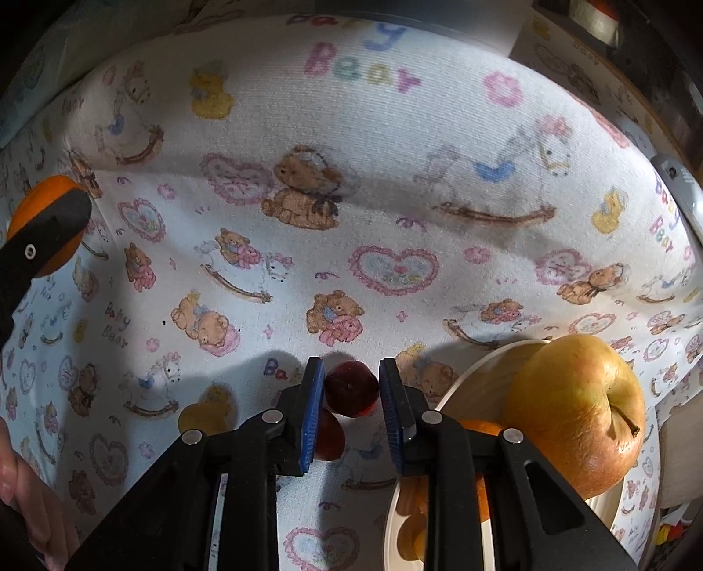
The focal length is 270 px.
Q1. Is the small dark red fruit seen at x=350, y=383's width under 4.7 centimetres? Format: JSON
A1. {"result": true}

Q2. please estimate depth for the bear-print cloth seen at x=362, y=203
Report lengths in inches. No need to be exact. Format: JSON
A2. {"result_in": 3}

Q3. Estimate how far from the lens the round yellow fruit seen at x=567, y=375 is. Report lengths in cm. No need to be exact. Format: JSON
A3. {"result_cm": 8}

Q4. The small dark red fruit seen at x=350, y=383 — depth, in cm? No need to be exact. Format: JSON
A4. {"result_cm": 12}

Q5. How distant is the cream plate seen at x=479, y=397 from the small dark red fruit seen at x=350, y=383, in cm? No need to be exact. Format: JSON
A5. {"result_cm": 7}

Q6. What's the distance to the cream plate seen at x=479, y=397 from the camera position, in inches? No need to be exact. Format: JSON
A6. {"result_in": 5}

